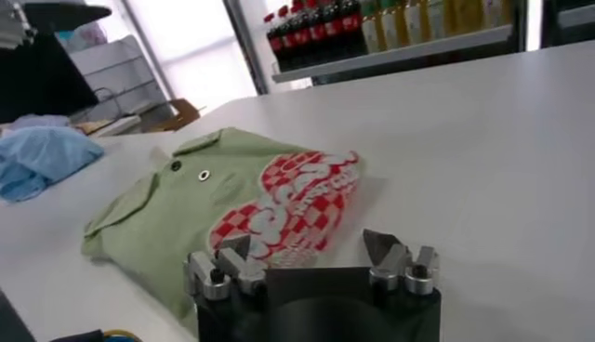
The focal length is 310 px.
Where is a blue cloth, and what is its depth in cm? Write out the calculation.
Position in the image: (44, 152)
Edge pixels: (25, 128), (57, 181)
Size in pixels = √((57 - 25)² + (181 - 128)²) = 62 px
Real size ≈ 14.7 cm
Distance = focal length × real size / size in pixels = 310 × 14.7 / 62 = 73.5 cm
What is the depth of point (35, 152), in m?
0.708
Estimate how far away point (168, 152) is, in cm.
62.5
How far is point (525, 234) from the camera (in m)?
0.199
